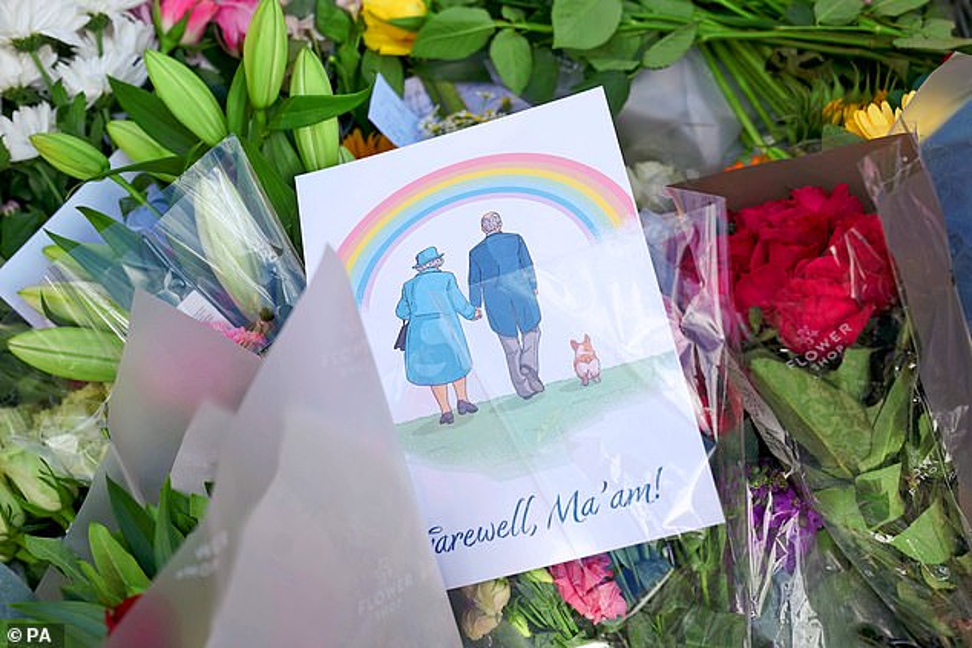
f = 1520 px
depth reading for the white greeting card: 976 mm
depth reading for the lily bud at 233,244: 1047 mm
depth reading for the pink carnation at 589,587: 937 mm
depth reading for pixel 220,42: 1288 mm
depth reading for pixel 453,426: 967 mm
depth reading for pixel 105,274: 1043 mm
